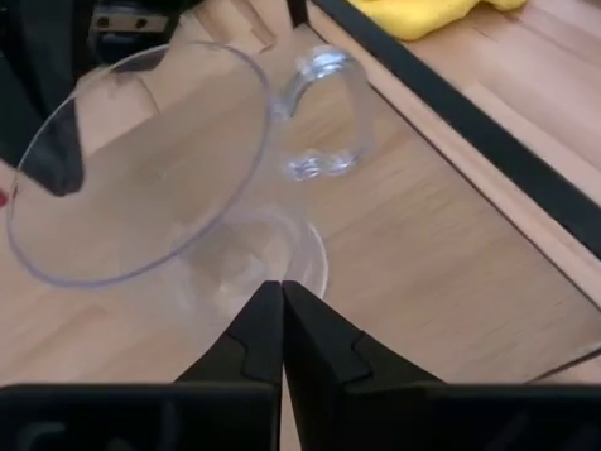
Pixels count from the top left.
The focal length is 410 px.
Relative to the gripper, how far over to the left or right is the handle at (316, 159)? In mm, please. Right: 22 mm.
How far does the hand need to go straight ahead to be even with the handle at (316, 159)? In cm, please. 10.2 cm.
